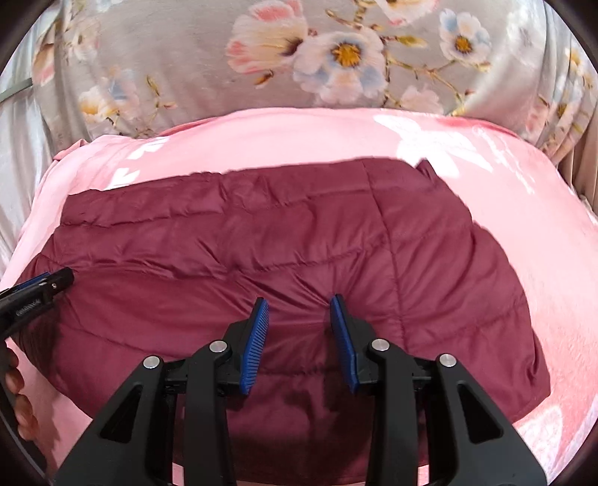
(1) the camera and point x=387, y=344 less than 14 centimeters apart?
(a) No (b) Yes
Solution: b
